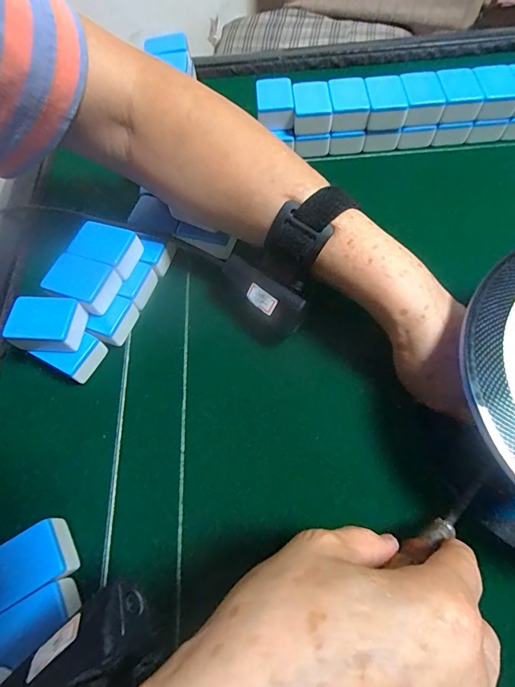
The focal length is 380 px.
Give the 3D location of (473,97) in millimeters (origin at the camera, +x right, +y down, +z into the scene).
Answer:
(194, -221, 344)

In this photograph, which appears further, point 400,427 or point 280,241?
point 400,427

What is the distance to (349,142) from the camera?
37.2 centimetres

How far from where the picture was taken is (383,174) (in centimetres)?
40.0

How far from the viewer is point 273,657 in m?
0.116

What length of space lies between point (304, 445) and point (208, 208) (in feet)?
0.592

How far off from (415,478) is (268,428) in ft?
0.343

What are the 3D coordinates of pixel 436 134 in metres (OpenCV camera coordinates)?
(0.173, -0.202, 0.371)

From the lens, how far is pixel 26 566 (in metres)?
0.227

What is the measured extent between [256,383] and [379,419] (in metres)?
0.095

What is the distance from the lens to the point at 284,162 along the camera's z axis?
247 mm

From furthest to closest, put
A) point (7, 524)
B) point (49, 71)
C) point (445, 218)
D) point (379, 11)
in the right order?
point (379, 11) → point (445, 218) → point (7, 524) → point (49, 71)

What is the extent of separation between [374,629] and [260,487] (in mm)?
146

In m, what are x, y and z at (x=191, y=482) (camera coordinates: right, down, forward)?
(-0.046, 0.096, 0.265)

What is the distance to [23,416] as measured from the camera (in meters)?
0.291

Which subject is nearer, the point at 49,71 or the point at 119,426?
the point at 49,71

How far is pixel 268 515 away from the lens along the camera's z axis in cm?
25.4

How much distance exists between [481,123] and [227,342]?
319 mm

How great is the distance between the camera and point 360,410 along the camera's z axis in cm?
28.5

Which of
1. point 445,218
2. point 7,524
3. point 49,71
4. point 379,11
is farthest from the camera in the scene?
point 379,11

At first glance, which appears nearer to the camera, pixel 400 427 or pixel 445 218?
pixel 400 427

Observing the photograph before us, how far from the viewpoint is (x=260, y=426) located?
281 mm

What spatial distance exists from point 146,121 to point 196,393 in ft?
0.623
